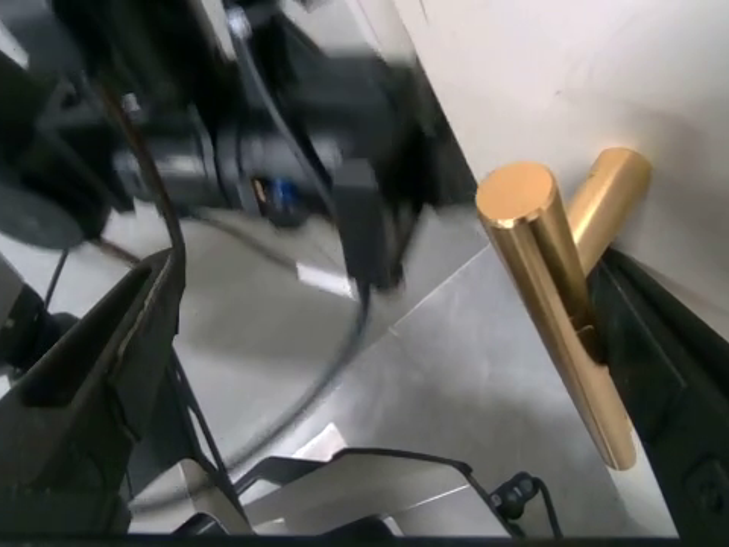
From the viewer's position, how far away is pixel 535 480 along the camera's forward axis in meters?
0.683

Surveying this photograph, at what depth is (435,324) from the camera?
2.994ft

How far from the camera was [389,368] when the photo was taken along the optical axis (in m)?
0.923

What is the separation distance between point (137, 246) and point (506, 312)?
0.594m

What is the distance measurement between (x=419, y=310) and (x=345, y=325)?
0.139 meters

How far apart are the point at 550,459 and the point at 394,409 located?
0.272 meters

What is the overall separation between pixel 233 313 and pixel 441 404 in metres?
0.377

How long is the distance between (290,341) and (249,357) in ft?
0.254

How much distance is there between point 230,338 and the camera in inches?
32.22

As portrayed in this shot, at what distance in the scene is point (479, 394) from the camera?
0.811 m

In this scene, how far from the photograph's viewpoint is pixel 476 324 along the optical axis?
871 mm

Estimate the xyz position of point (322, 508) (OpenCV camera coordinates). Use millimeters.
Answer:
(-53, 297, 624)

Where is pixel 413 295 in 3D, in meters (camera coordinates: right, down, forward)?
(0.087, 0.039, 0.886)

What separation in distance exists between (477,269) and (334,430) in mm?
395

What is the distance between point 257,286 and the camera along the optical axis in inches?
30.09

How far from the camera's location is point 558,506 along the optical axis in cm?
67.1

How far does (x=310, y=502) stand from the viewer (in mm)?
638

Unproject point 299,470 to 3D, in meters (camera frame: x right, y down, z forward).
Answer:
(-0.094, 0.285, 0.713)
